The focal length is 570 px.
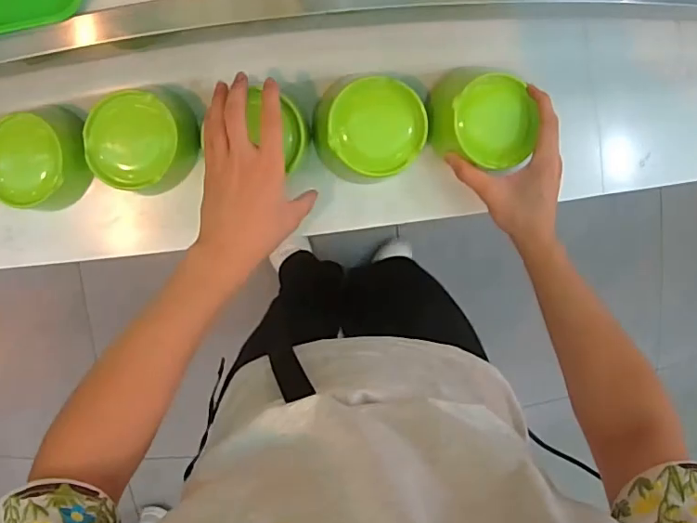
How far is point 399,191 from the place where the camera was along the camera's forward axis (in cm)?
58.8

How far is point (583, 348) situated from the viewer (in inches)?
17.42

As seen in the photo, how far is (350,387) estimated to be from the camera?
17.70 inches

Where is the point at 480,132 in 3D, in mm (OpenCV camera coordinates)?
(123, -117, 511)

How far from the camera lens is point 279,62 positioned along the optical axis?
1.785 ft

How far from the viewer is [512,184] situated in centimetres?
50.7

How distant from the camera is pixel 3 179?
47.9 centimetres

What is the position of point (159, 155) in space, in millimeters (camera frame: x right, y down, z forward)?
(-170, -93, 487)

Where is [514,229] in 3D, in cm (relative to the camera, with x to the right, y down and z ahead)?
(15.4, -2.8, 51.6)

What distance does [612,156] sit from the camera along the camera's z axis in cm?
59.4

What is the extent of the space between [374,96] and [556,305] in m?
0.25

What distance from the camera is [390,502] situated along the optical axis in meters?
0.32

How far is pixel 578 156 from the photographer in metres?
0.59
